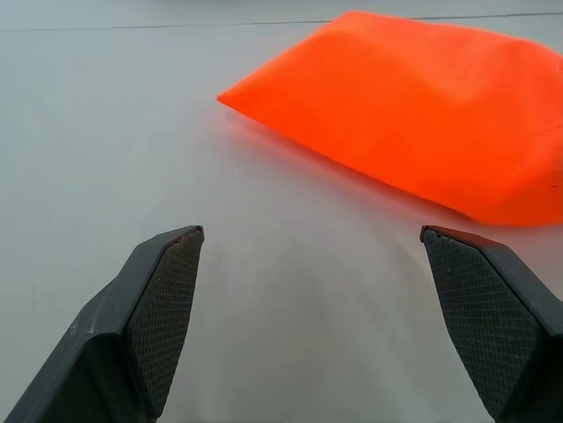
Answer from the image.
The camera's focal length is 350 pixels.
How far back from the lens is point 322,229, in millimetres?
138 millimetres

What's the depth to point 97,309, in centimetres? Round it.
6 centimetres

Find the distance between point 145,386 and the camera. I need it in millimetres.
62 millimetres

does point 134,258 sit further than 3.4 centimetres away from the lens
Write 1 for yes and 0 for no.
1

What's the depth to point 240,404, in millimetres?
87 millimetres

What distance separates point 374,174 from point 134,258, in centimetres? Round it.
12 centimetres

